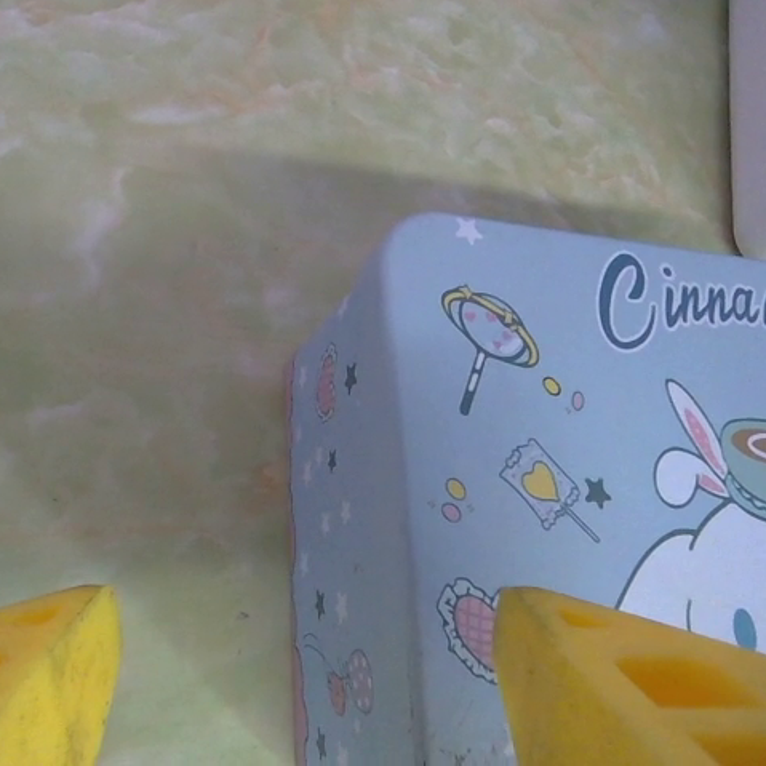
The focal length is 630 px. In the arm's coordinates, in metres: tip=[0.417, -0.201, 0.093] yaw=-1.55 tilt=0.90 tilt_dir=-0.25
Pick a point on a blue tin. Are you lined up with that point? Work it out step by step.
Blue tin: at (557, 398)
Going straight down, the gripper lands at: (213, 590)
Gap right in the picture ≈ 0.051 m
Gap up in the picture ≈ 0.035 m
Picture right, in the arm's axes = (cos(yaw), sin(yaw)) = (cos(-1.55), sin(-1.55)) = (0.021, -1.000)
Picture up, in the arm's axes = (-sin(yaw), cos(yaw)) = (1.000, 0.021)
Move = gap right × picture right + gap up × picture up = 0.051 × (0.021, -1.000) + 0.035 × (1.000, 0.021) = (0.036, -0.050) m
New position = tip + move = (0.417, -0.201) + (0.036, -0.050) = (0.453, -0.251) m
Length of the move = √(0.036² + (-0.050)²) = 0.062 m
Lined up (within 0.02 m)? 0.062 ≥ 0.02, so no
